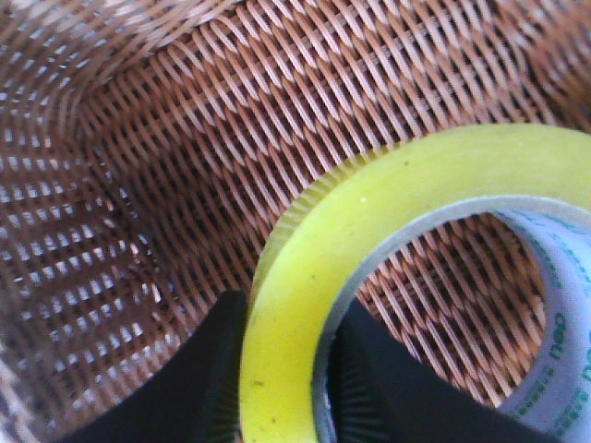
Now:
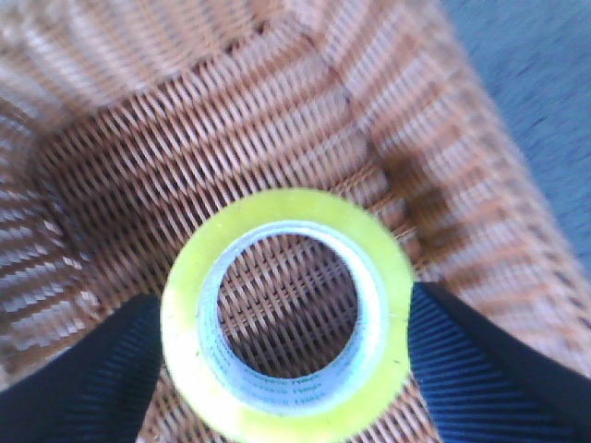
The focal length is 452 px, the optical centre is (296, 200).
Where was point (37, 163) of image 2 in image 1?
[84, 123]
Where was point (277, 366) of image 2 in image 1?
hidden
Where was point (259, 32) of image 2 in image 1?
out of view
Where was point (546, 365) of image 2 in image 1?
on the gripper
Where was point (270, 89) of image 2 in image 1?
[379, 0]
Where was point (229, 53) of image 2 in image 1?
out of view
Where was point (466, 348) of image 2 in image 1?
on the gripper
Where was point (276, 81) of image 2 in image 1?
out of view
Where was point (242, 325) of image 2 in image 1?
hidden
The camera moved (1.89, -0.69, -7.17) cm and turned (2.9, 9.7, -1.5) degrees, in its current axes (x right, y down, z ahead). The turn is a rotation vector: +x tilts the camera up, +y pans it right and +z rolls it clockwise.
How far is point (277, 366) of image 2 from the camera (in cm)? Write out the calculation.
In image 1: hidden, so can't triangulate
Depth by eye ≈ 25.3 cm
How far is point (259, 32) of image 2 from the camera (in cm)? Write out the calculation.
In image 1: out of view, so can't triangulate
Depth by eye ≈ 26.7 cm
